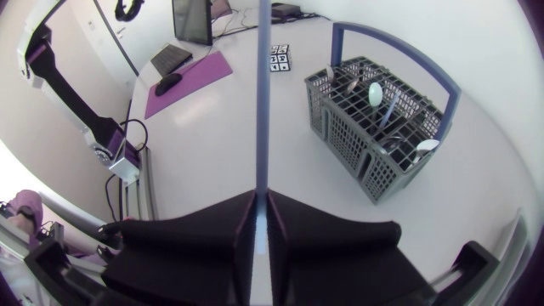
Which is the more faraway one, point x=280, y=180 or point x=358, y=151?
point x=280, y=180
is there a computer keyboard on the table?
Yes, near the monitor.
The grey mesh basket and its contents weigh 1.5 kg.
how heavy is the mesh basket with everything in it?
The basket and its contents weigh 1.5 kg.
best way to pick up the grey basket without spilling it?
Lift by its arched handle, keeping it upright.
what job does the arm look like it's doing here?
It seems to be sorting utensils at the basket on the table.
